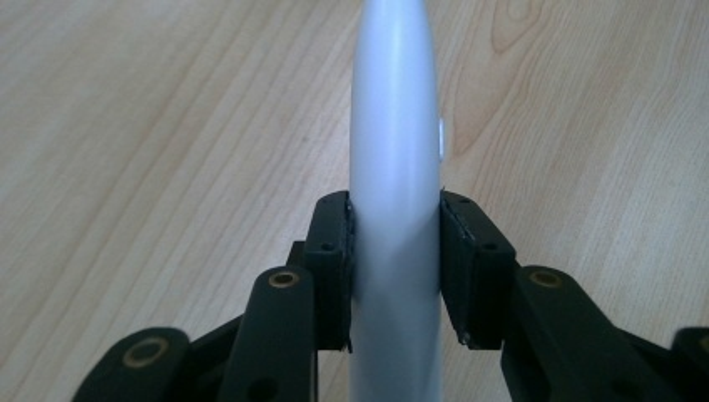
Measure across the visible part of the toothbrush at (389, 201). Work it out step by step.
Physical size ≈ 2.3 cm
Edge pixels: (351, 201), (438, 201)
Size in pixels = 438 - 351 = 87 px
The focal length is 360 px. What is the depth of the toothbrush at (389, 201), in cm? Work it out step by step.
Distance from the camera = focal length × physical size / size in pixels = 360 × 2.3 / 87 = 9.5 cm
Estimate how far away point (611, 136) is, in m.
0.167
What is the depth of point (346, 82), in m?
0.172
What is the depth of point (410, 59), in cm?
9.5
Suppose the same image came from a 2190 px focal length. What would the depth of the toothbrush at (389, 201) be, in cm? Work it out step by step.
Distance from the camera = focal length × physical size / size in pixels = 2190 × 2.3 / 87 = 57.9 cm
